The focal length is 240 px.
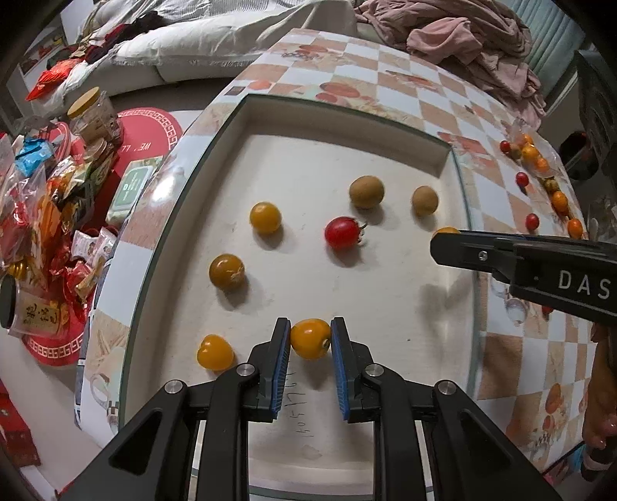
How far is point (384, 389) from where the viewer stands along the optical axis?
68mm

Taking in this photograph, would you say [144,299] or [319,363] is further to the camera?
[319,363]

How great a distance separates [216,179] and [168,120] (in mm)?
524

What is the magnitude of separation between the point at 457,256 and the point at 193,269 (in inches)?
6.53

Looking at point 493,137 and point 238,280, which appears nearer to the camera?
point 238,280

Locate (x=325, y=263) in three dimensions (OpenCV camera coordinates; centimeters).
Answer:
(1.0, 0.0, 16.2)

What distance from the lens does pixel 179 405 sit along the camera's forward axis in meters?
0.056

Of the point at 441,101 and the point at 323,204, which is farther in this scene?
the point at 441,101

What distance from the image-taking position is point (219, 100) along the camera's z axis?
0.223 m

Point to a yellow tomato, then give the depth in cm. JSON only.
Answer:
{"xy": [310, 338], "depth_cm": 11.2}

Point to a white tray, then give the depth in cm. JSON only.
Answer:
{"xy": [308, 162], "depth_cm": 19.3}

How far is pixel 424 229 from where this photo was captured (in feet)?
0.601

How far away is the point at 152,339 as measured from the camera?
12.2 cm

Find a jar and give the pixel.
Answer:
(92, 112)

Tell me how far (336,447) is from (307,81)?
386mm

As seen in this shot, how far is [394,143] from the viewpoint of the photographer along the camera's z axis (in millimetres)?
205

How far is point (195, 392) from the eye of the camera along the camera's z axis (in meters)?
0.068

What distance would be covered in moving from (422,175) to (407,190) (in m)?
0.033

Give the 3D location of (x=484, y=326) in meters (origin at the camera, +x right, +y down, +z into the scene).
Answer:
(0.152, 0.056, 0.163)

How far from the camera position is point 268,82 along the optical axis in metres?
0.243
